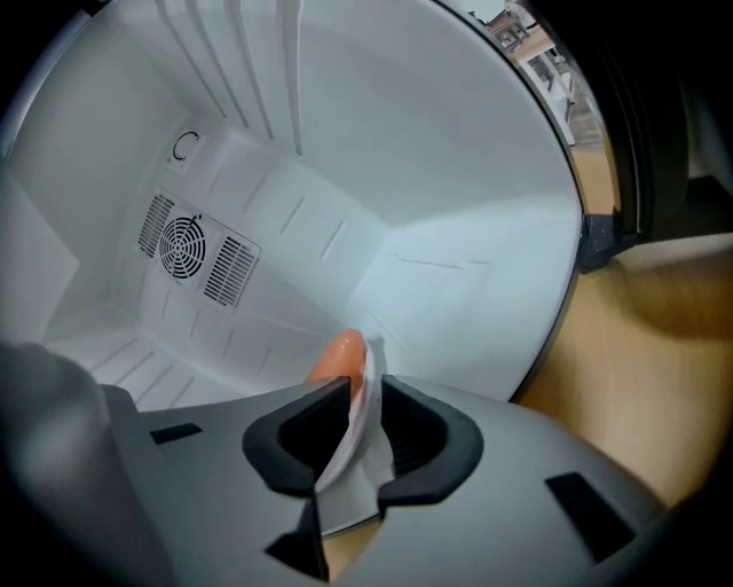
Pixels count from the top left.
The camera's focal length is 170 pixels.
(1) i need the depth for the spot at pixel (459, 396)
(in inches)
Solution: Approx. 3 in.
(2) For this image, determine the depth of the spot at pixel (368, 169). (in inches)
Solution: Approx. 6 in.
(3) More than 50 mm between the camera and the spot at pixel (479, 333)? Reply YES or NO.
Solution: YES.
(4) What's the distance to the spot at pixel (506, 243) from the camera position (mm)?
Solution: Approx. 81 mm.
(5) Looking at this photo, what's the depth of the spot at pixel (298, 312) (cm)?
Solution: Approx. 23 cm.
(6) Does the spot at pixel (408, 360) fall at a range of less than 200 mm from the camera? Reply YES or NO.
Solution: YES.
